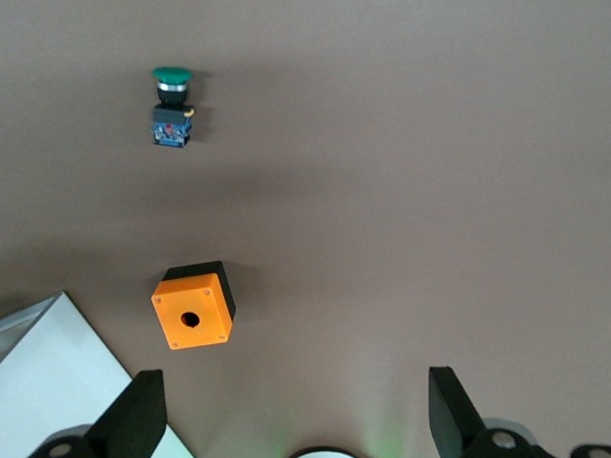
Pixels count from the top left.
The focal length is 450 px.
> which direction should the robot hand go, and how much, to face the green button straight on
Answer in inches. A rough figure will do.
Left: 6 inches and up: 6 inches.
> How far does the orange box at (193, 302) lie from the point of view of this shot in inches? A rough figure will do.
20 inches.
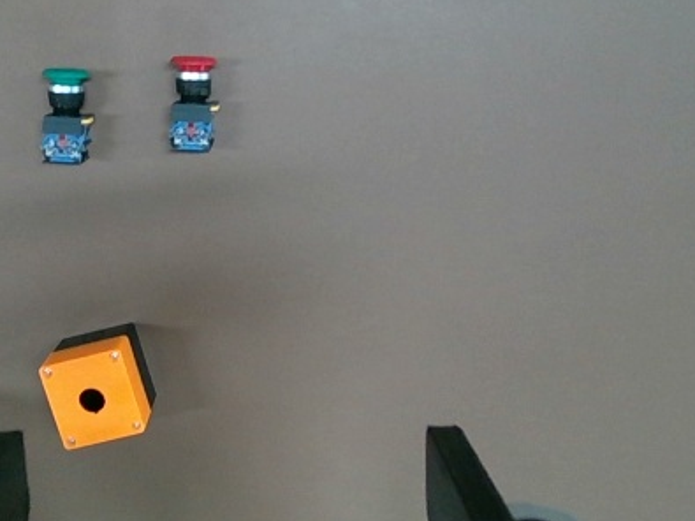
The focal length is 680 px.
> How far does the orange box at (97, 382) lie from the point of view of this shot in inches? A rough figure will do.
22 inches.
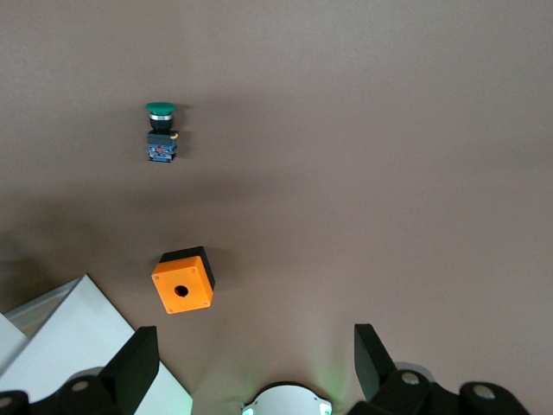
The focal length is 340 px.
> How far does the orange box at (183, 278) lie from the point of view of this shot in inches? A rough figure will do.
20 inches.
